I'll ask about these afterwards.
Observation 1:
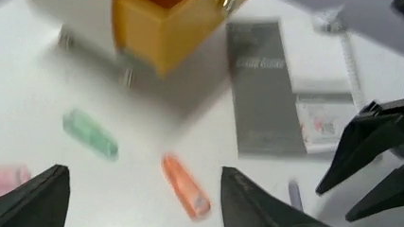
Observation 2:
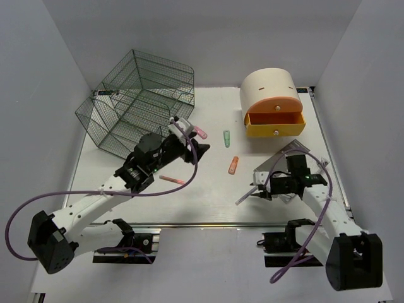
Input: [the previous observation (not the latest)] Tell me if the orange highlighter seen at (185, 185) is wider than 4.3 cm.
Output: No
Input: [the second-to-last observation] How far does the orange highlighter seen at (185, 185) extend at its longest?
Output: 8.9 cm
